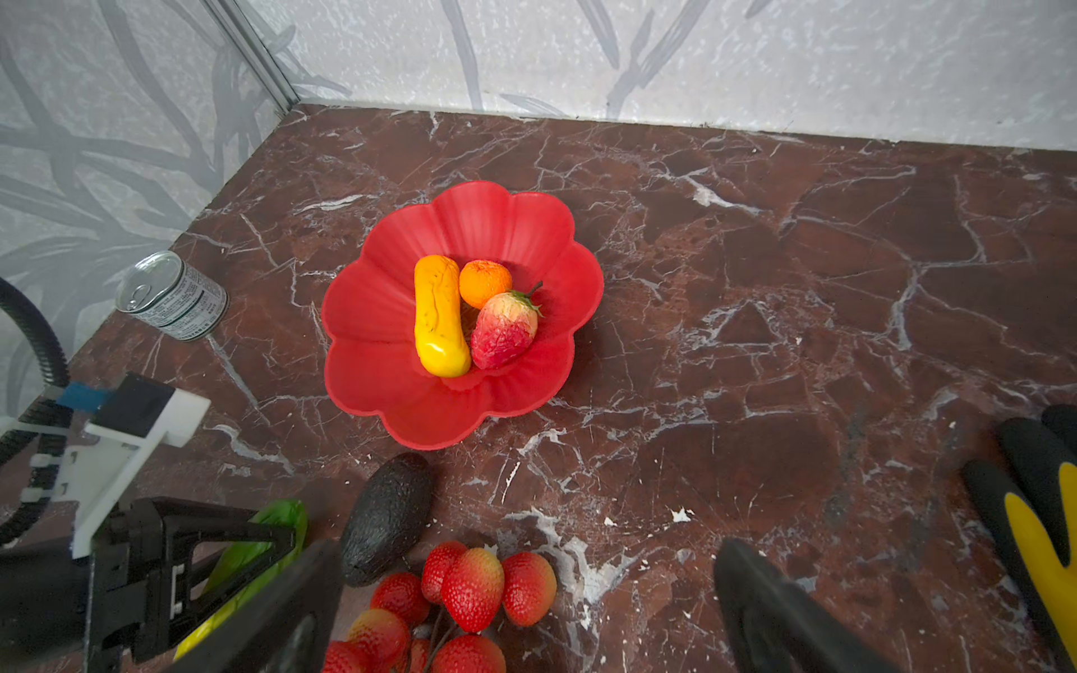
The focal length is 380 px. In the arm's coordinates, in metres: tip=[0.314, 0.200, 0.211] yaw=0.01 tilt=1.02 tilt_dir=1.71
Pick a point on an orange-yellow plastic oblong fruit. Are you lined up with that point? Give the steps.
Orange-yellow plastic oblong fruit: at (439, 332)
Going straight down, the gripper lands at: (580, 569)
Offset right in the image ≈ -0.102 m
Offset up in the image ≈ 0.165 m
Image right, in the arm's axes = (cos(yaw), sin(yaw)) = (cos(0.01), sin(0.01)) = (1.000, 0.010)
Image up, in the arm's axes = (-sin(yaw), cos(yaw)) = (-0.010, 1.000)
Move = offset right · image right + offset up · image up = -0.102 · (1.000, 0.010) + 0.165 · (-0.010, 1.000) = (-0.104, 0.164) m
Target = tip + move = (0.314, 0.200) + (-0.104, 0.164) = (0.210, 0.364) m
Distance to move = √((-0.104)² + 0.164²) = 0.194 m
Lined up (within 0.02 m)? 0.194 ≥ 0.02, so no
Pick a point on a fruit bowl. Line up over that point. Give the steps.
Fruit bowl: at (480, 222)
Going straight down, the gripper lands at: (580, 569)
Offset right in the image ≈ -0.077 m
Offset up in the image ≈ 0.296 m
Image right, in the arm's axes = (cos(yaw), sin(yaw)) = (cos(0.01), sin(0.01)) = (1.000, 0.010)
Image up, in the arm's axes = (-sin(yaw), cos(yaw)) = (-0.010, 1.000)
Move = offset right · image right + offset up · image up = -0.077 · (1.000, 0.010) + 0.296 · (-0.010, 1.000) = (-0.080, 0.295) m
Target = tip + move = (0.314, 0.200) + (-0.080, 0.295) = (0.234, 0.495) m
Distance to move = √((-0.080)² + 0.295²) = 0.306 m
Lined up before the move (within 0.02 m)? 0.306 ≥ 0.02, so no
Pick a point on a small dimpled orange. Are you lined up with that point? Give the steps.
Small dimpled orange: at (484, 276)
Going straight down, the gripper lands at: (580, 569)
Offset right in the image ≈ -0.066 m
Offset up in the image ≈ 0.218 m
Image right, in the arm's axes = (cos(yaw), sin(yaw)) = (cos(0.01), sin(0.01)) = (1.000, 0.010)
Image up, in the arm's axes = (-sin(yaw), cos(yaw)) = (-0.010, 1.000)
Move = offset right · image right + offset up · image up = -0.066 · (1.000, 0.010) + 0.218 · (-0.010, 1.000) = (-0.068, 0.217) m
Target = tip + move = (0.314, 0.200) + (-0.068, 0.217) = (0.246, 0.417) m
Distance to move = √((-0.068)² + 0.217²) = 0.227 m
Lined up (within 0.02 m)? 0.227 ≥ 0.02, so no
